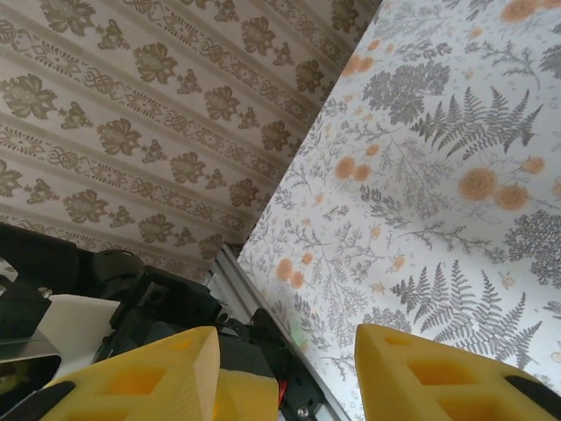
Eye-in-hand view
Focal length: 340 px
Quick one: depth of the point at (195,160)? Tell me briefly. About 677 mm from the camera.
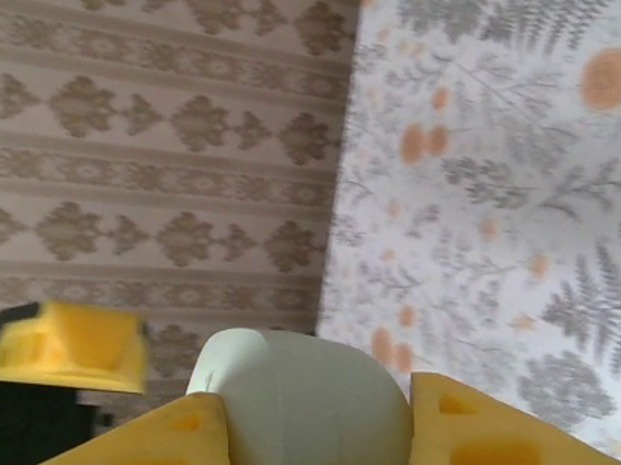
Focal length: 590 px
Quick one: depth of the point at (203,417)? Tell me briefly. About 81 mm from the camera.
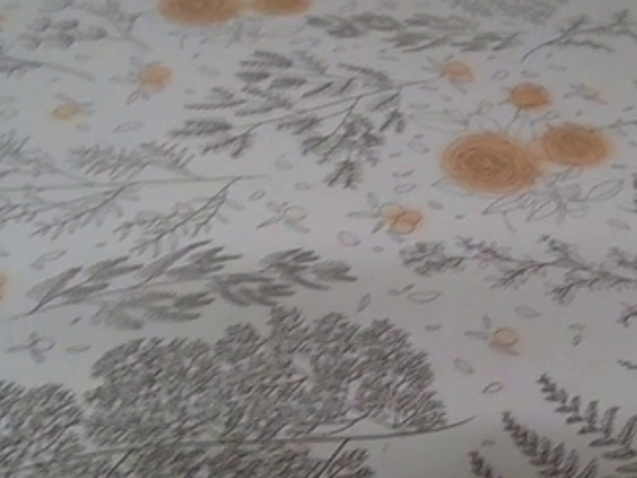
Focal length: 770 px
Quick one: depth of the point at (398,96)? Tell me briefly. About 352 mm from the camera.
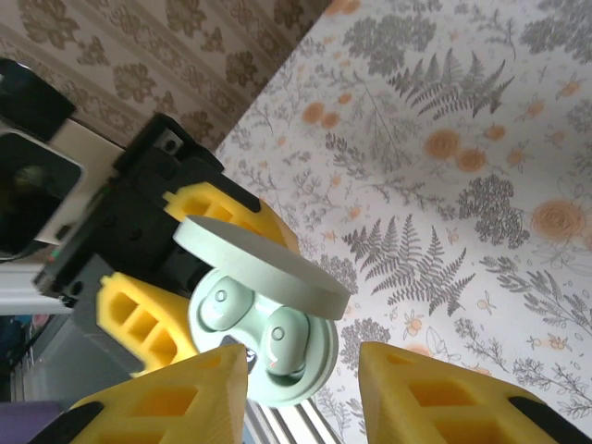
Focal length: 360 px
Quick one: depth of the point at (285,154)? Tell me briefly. About 568 mm from the camera.
